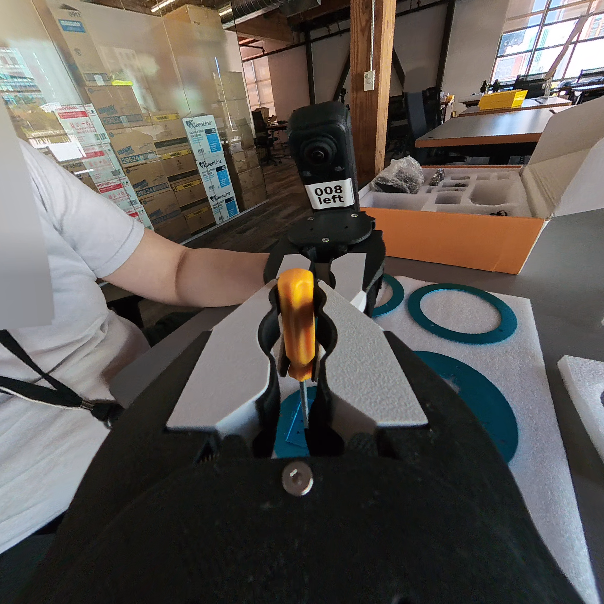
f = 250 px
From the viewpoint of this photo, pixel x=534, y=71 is 492.0 cm away.
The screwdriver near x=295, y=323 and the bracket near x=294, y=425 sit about 14.2 cm from each other.
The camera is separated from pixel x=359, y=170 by 259.6 cm.
